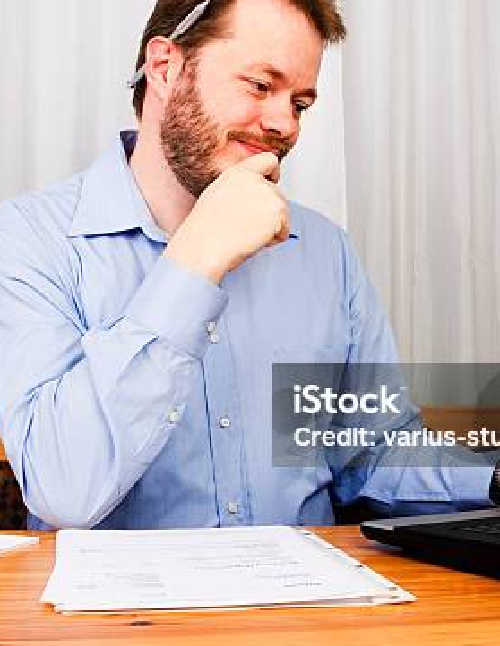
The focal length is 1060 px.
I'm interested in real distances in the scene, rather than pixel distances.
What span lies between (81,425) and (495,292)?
3.90 feet

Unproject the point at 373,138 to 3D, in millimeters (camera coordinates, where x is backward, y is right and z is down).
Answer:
(-2004, 236, -353)

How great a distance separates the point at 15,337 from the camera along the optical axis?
1.19m

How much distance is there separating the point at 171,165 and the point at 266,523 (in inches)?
19.6

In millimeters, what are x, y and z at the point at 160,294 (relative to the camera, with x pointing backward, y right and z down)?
(-1064, -89, -29)

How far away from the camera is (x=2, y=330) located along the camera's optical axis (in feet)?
3.98

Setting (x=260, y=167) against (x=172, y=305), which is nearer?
(x=172, y=305)

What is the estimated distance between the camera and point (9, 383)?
1.15 meters

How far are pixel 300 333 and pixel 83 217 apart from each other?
0.33 metres

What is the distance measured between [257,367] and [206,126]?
13.2 inches

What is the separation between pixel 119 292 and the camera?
135 centimetres

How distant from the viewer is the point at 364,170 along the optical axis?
2012 millimetres

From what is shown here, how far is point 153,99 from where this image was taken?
5.00ft

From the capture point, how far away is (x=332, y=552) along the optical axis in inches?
36.0

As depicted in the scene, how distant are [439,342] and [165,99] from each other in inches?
31.5

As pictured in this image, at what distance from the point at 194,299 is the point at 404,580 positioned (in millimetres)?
369

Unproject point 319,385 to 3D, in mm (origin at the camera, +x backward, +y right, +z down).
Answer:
(-1467, 96, 86)

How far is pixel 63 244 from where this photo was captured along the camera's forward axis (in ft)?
4.44

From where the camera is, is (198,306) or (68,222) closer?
(198,306)

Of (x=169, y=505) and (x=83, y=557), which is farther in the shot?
(x=169, y=505)

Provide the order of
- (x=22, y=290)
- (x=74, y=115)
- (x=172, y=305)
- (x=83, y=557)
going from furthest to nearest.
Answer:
(x=74, y=115) → (x=22, y=290) → (x=172, y=305) → (x=83, y=557)

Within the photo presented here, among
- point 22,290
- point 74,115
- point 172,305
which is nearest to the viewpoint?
point 172,305

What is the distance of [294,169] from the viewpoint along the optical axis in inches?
76.7
